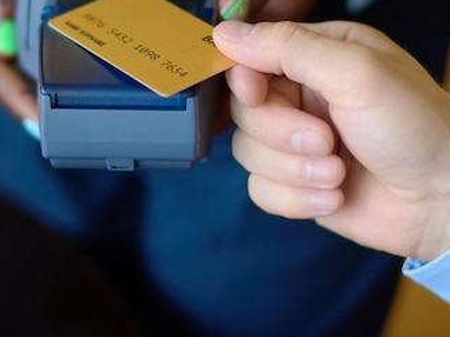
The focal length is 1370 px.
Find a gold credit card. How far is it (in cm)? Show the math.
Location: (145, 39)
Edge pixels: (57, 15), (229, 66)
Span in pixels = √((229 − 57)² + (66 − 15)²) = 179 px
Actual span ≈ 9.6 cm
Depth = focal length × actual span ÷ span in pixels = 1370 × 9.6 ÷ 179 = 73.5 cm
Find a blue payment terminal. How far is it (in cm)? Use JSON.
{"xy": [95, 86], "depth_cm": 69.9}
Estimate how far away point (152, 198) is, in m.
0.978
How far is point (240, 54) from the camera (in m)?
0.706
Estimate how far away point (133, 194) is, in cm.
99.5
